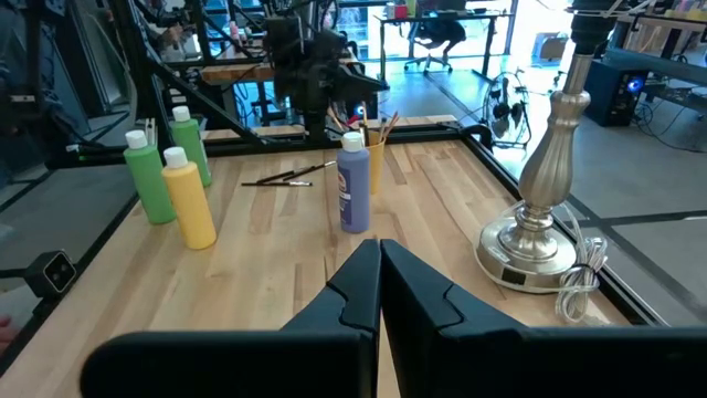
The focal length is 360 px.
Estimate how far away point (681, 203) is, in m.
2.074
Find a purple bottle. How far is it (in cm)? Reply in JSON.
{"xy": [351, 156], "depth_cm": 52.7}
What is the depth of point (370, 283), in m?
0.075
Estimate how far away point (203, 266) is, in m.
0.536
